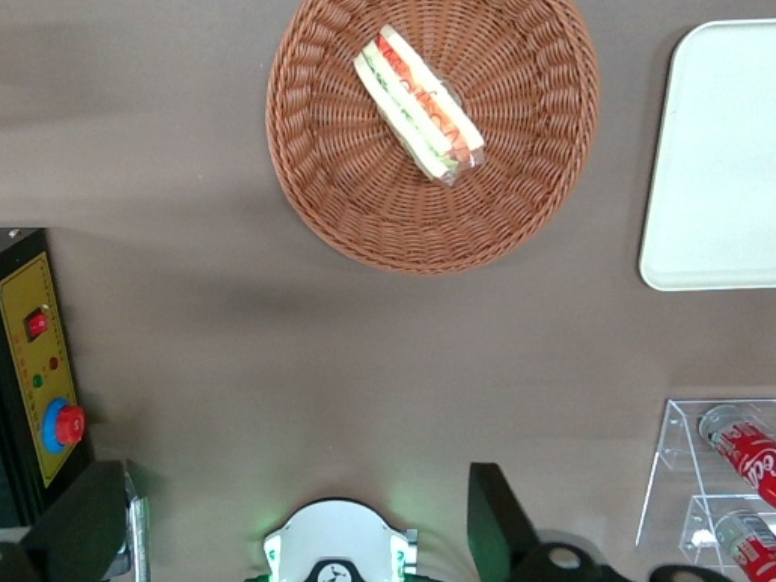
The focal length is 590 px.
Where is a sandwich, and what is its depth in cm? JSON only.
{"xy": [419, 104], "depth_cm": 47.5}
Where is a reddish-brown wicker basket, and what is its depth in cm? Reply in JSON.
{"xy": [326, 199], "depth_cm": 57.0}
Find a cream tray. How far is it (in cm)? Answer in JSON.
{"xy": [746, 157], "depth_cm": 57.9}
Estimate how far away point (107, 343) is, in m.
0.667
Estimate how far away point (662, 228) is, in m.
0.608
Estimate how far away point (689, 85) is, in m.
0.554
